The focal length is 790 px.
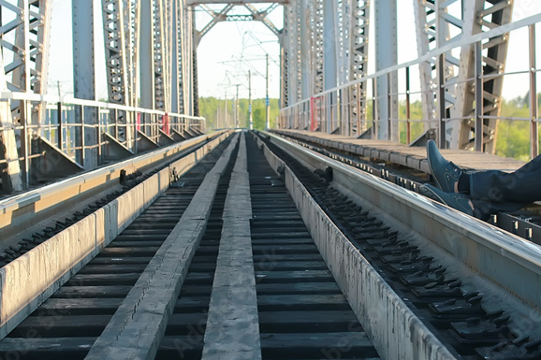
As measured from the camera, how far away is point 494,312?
2745 mm

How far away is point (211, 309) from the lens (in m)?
3.24

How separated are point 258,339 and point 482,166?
3449 millimetres

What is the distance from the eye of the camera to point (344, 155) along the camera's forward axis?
13722 mm

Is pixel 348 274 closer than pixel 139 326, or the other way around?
pixel 139 326

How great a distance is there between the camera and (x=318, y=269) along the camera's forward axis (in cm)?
442

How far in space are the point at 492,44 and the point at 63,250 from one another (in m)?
5.54

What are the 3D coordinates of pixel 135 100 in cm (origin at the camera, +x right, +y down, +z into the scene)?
(-363, -213, 2109)

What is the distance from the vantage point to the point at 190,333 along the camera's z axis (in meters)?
3.07

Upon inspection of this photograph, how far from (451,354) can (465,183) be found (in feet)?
8.24

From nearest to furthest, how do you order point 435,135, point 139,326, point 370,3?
point 139,326
point 435,135
point 370,3

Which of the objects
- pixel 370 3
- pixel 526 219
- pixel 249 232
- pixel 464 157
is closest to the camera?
pixel 526 219

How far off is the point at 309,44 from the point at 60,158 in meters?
29.7

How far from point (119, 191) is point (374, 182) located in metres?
3.25

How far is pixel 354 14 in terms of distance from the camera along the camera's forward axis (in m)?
20.6

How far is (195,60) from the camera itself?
2533 inches

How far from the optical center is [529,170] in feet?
13.4

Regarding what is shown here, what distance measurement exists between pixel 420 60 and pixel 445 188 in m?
5.61

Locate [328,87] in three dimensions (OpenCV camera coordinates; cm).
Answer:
(209, -330, 2802)

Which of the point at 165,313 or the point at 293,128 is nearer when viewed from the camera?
the point at 165,313

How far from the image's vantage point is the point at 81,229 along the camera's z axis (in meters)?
4.68

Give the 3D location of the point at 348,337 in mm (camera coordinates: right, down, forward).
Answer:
(301, 605, 3022)

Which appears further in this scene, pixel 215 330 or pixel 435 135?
pixel 435 135
